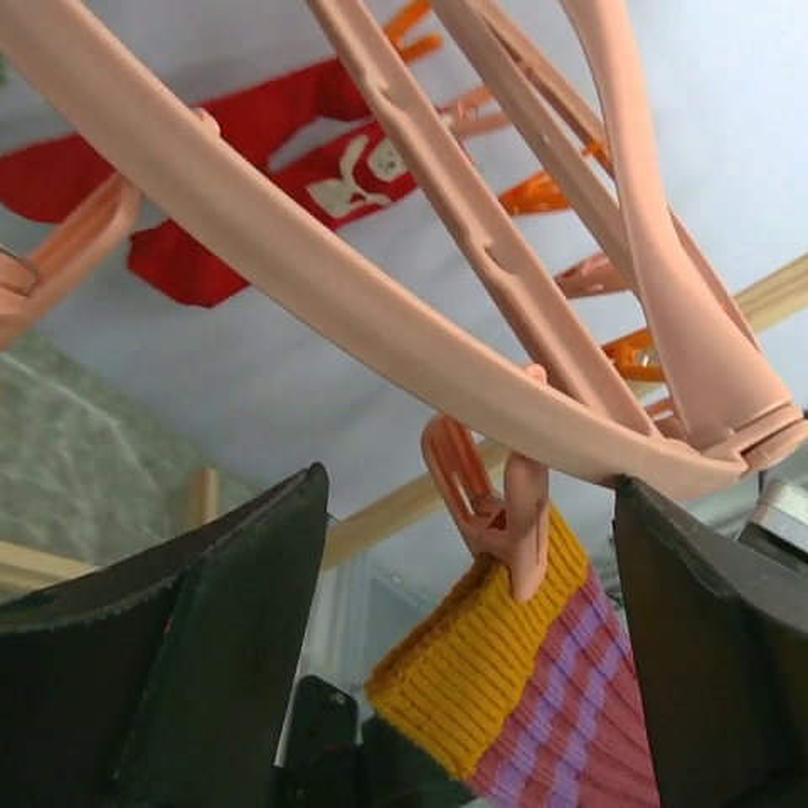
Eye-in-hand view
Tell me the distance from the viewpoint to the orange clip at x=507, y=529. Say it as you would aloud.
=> One hundred sixty-four millimetres.
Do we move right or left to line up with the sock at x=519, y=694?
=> Right.
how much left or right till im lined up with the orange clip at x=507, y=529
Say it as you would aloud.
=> Nine millimetres to the right.
